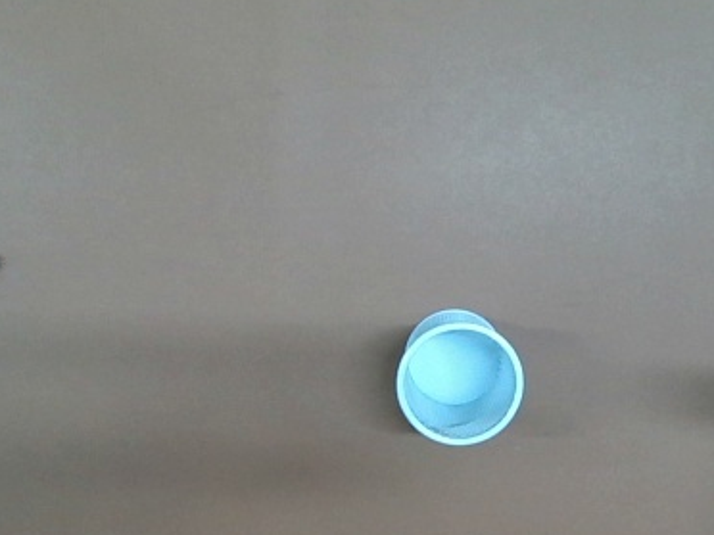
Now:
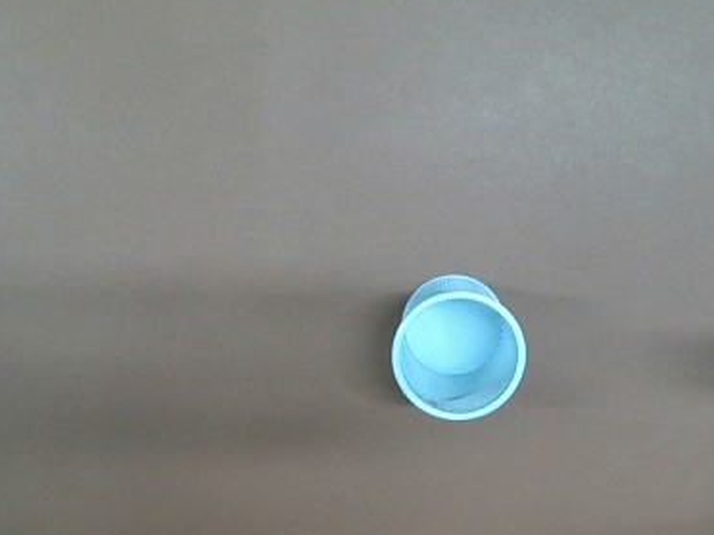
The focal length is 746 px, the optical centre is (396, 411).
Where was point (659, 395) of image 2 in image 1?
[650, 427]
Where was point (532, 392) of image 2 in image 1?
[529, 421]
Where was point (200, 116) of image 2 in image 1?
[219, 158]
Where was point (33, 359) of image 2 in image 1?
[50, 385]
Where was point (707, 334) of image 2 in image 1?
[695, 368]
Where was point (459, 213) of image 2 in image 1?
[461, 252]
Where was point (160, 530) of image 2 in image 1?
out of view
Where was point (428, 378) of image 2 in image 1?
[431, 407]
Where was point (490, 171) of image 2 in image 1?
[490, 213]
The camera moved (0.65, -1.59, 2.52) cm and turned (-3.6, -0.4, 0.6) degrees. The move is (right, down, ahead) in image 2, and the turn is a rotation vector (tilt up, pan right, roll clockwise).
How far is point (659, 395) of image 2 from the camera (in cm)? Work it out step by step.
Same point in image 1: (650, 427)
Lens distortion: small
With the camera's turn undone = (650, 427) rotated by (3.6, 0.4, -0.6) degrees = (656, 377)
Shift in y = 377 − 395 = -18 px
Pixels from centre = 377 − 411 = -34 px
Depth = (focal length × move down − pixels from centre × move ahead) / shift = (746 × (-1.59) − (-34) × 2.52) / (-18) = (-1186.14 − (-85.68)) / (-18) = -1100.46 / (-18) = 61.1 cm
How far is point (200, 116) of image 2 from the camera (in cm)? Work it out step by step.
Same point in image 1: (219, 158)
Lens distortion: small
With the camera's turn undone = (219, 158) rotated by (3.6, 0.4, -0.6) degrees = (217, 107)
Shift in x = 217 − 200 = 17 px
Pixels from centre = 217 − 396 = -179 px
Depth = (focal length × move right − pixels from centre × move ahead) / shift = (746 × 0.65 − (-179) × 2.52) / 17 = (484.9 − (-451.08)) / 17 = 935.98 / 17 = 55.1 cm
